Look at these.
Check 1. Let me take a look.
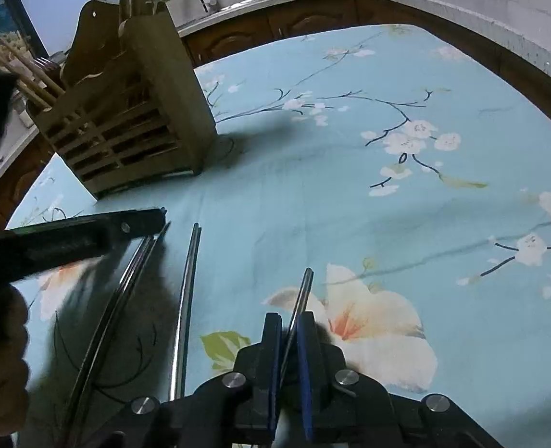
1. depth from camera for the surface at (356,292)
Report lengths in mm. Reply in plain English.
Along the camera's viewing axis, the surface at (356,292) is 128 millimeters out.
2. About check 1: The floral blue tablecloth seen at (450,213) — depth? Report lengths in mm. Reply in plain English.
The z-distance from the camera to the floral blue tablecloth seen at (450,213) is 138 millimeters.
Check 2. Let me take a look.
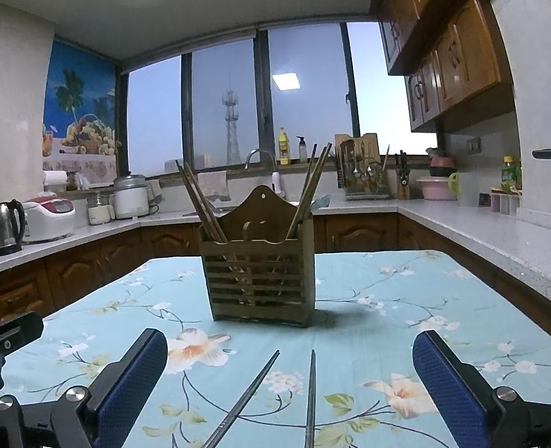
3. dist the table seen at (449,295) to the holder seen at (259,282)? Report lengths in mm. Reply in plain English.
The table seen at (449,295) and the holder seen at (259,282) sit about 297 millimeters from each other.
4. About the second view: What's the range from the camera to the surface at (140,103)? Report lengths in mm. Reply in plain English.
Seen from the camera, the surface at (140,103) lies at a depth of 2315 millimeters.
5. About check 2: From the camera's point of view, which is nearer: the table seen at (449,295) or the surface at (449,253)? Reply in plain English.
Between the table seen at (449,295) and the surface at (449,253), the lens is nearest to the table seen at (449,295).
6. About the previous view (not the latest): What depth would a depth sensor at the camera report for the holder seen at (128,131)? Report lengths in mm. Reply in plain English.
The holder seen at (128,131) appears at a camera distance of 212 millimeters.
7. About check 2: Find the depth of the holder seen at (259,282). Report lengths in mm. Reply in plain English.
From where the picture was taken, the holder seen at (259,282) is about 382 millimeters away.
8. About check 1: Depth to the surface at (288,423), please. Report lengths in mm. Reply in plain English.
Looking through the camera, the surface at (288,423) is about 98 millimeters away.
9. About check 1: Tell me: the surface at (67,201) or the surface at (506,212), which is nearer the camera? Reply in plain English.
The surface at (67,201) and the surface at (506,212) differ in depth, and the closer of them is the surface at (506,212).
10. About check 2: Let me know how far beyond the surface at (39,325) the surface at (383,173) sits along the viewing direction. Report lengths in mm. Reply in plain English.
The surface at (383,173) sits deeper in the scene than the surface at (39,325), by 1646 millimeters.
